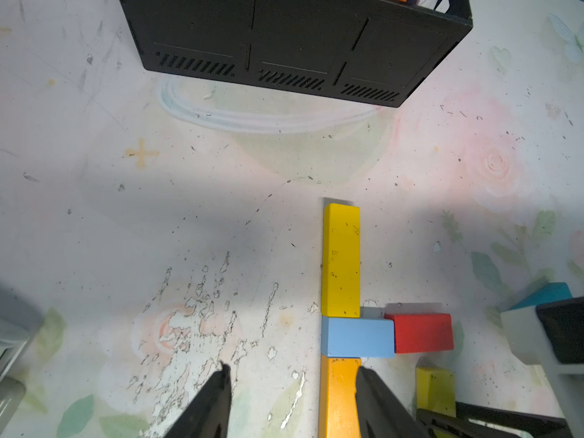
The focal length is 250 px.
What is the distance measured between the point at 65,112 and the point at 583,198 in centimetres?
57.6

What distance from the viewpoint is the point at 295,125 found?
0.238 meters

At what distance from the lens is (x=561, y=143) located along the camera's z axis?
0.332m

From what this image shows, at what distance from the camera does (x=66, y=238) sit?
176 millimetres

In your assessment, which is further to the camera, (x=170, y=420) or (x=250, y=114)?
(x=250, y=114)

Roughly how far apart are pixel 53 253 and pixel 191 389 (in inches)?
5.20

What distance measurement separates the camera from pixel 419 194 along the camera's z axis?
0.256m

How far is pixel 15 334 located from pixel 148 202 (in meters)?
0.107

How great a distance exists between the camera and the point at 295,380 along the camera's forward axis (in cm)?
19.1

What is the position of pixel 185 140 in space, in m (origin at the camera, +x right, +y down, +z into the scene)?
(-0.089, -0.061, 0.210)

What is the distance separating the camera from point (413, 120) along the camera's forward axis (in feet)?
0.902

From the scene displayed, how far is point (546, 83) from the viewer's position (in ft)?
1.146

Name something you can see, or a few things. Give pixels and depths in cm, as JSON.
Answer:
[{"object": "long yellow block", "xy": [340, 261], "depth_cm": 20.6}, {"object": "long orange block", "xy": [338, 399], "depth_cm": 18.3}, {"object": "light blue block", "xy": [358, 337], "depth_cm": 19.5}]

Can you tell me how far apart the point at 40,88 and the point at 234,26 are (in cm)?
15.4

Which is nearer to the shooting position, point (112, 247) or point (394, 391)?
point (112, 247)

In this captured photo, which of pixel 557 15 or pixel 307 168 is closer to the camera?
pixel 307 168

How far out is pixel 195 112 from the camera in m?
0.218

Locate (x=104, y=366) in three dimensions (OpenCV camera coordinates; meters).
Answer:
(-0.128, 0.095, 0.166)
